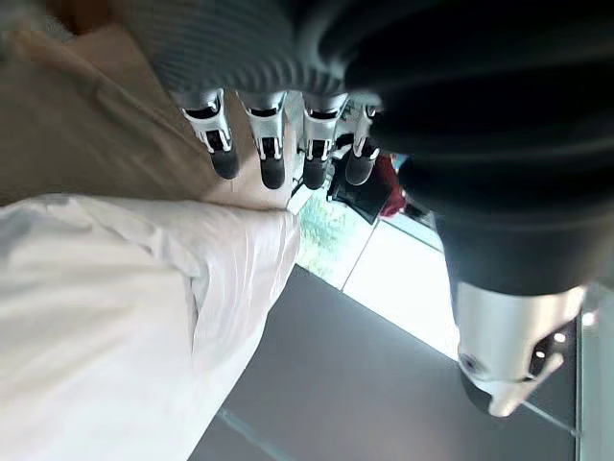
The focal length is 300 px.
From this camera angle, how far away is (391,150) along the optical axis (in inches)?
2.87

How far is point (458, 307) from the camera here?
0.108m

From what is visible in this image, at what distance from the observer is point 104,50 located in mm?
419

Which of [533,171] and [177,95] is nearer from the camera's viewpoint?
[533,171]

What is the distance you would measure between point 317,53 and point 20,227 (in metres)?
0.277

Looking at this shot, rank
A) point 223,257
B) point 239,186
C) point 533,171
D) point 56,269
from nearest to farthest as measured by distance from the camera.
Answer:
point 533,171 → point 56,269 → point 223,257 → point 239,186

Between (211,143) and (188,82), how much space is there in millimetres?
53

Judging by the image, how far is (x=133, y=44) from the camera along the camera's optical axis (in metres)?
0.446

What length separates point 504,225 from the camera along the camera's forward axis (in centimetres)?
6.9

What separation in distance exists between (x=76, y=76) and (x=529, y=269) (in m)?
0.506

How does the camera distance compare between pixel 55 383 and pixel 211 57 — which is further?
pixel 55 383

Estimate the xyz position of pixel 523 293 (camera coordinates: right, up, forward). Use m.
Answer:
(0.060, -0.013, 0.086)

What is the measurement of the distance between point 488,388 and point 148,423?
0.440m

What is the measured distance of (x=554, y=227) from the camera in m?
0.064

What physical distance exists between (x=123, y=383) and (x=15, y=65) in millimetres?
403

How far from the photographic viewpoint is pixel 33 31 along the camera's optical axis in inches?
14.36

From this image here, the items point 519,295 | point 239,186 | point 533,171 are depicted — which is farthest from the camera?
point 239,186

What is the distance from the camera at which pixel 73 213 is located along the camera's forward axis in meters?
0.243

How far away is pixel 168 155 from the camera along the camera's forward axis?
36.7cm

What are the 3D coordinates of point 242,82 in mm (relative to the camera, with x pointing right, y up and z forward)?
(-18, 42, 77)

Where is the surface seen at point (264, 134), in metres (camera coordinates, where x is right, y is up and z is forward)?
(-0.023, 0.053, 0.139)

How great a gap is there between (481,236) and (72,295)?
30.7 centimetres

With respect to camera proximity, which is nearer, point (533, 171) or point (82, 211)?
point (533, 171)
